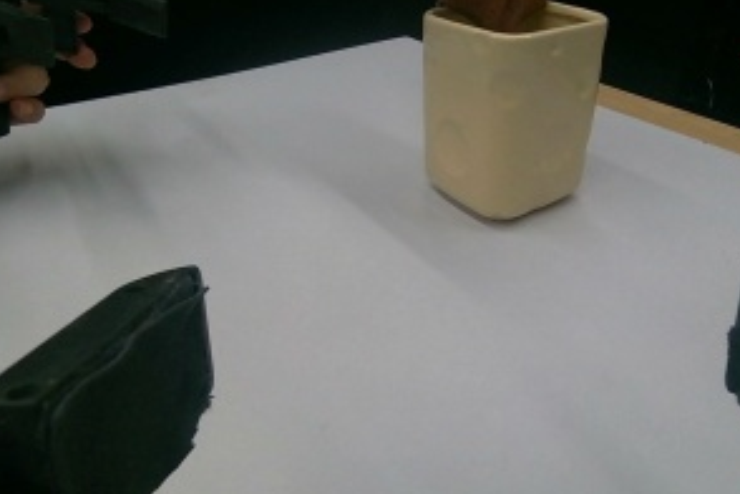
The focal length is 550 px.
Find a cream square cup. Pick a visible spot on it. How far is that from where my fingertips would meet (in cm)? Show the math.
Where the fingertips would meet: pixel (465, 281), depth ≈ 11.2 cm
Cream square cup: pixel (509, 81), depth ≈ 27.4 cm
Ahead = object depth - fingertip depth = 27.4 - 11.2 = 16.2 cm
Right of the fingertips ≈ 3.5 cm
Down from the fingertips ≈ -9.0 cm
Straight-line distance = √(ahead² + right² + down²) = √(16.2² + 3.5² + (-9.0)²) = 18.9 cm
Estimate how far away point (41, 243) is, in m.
0.32
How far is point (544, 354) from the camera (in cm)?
24.1
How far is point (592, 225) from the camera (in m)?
0.33
